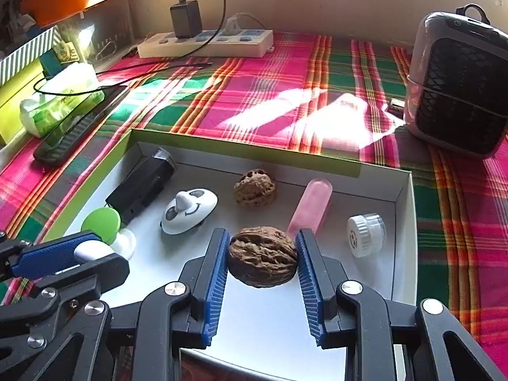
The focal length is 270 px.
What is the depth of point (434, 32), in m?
0.17
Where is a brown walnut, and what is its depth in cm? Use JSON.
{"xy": [262, 257], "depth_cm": 10.2}
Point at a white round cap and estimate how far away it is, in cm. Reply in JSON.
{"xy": [366, 229], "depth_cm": 15.2}
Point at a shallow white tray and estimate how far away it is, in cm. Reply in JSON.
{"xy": [265, 339], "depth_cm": 13.6}
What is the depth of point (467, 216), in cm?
17.8
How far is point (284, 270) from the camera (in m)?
0.10
